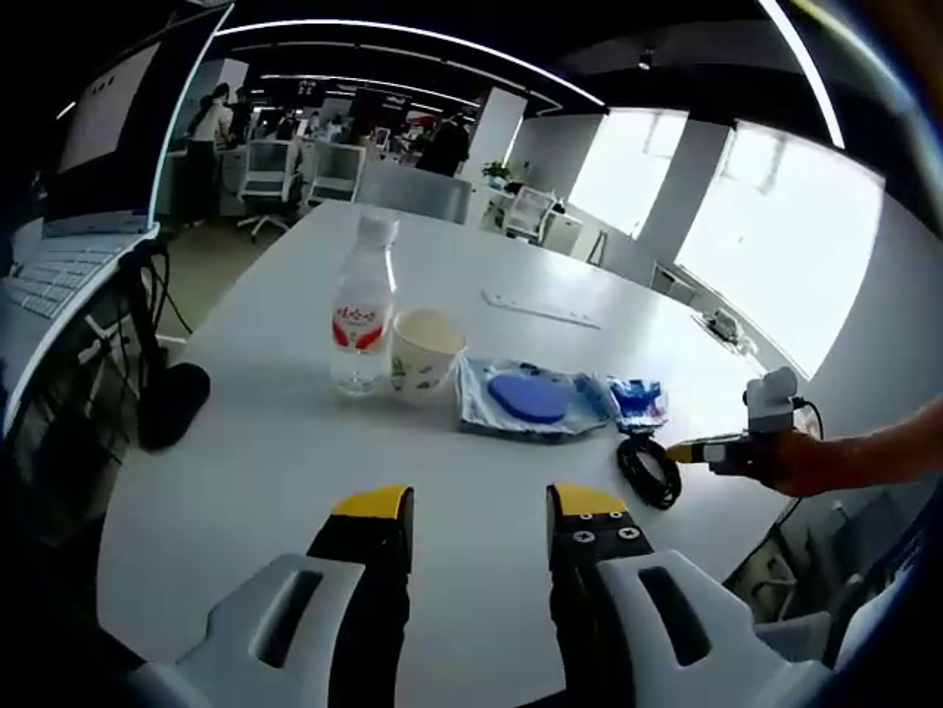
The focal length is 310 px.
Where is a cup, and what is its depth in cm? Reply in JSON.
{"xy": [417, 375], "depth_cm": 28.2}
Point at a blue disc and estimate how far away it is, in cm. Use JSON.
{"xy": [532, 398], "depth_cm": 36.7}
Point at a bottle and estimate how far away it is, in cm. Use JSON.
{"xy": [361, 310], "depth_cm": 23.7}
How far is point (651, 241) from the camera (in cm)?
278.0
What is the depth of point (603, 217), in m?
3.56
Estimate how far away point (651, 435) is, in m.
0.38
